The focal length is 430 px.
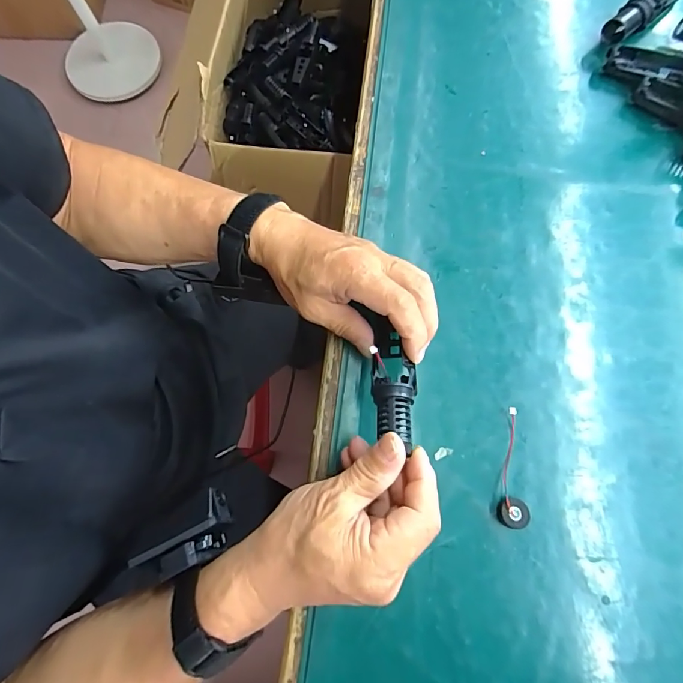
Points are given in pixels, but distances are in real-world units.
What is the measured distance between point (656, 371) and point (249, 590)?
0.35 metres

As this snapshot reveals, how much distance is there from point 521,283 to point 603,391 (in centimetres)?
10.7

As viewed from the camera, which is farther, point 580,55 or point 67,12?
point 67,12

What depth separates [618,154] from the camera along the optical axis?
414mm

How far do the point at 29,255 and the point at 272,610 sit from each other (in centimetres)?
26.5

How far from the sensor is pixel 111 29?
119.5cm

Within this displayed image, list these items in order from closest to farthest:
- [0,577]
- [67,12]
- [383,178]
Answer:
[0,577]
[383,178]
[67,12]

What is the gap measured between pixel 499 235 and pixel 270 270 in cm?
20.5

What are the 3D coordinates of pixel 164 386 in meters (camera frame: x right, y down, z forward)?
(-0.178, 0.043, 0.425)

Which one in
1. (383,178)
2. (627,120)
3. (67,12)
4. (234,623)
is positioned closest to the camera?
(234,623)

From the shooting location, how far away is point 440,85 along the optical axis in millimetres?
417

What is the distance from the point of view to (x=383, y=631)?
31.5 centimetres

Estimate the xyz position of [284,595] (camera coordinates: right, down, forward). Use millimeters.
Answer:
(-35, 150, 263)

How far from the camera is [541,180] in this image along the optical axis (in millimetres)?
395

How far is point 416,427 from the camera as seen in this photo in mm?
344

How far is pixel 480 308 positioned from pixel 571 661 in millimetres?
258

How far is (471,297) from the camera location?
37.2 centimetres

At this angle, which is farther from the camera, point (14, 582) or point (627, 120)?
point (627, 120)

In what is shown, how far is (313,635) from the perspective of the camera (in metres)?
0.31

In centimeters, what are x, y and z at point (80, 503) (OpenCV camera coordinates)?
(-17.1, 10.5, 27.9)

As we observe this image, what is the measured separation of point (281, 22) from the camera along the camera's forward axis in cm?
71.8

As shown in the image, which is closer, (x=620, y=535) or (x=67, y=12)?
(x=620, y=535)

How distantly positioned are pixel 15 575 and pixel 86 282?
0.19 metres
